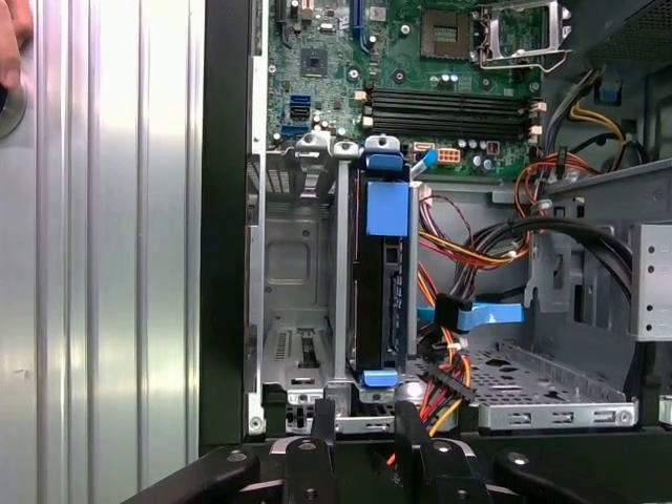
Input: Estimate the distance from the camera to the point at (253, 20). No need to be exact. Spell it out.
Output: one hundred eighty millimetres
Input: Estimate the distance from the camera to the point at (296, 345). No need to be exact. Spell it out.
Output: two hundred eighty-three millimetres
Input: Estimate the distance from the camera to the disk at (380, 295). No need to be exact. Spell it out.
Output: two hundred six millimetres
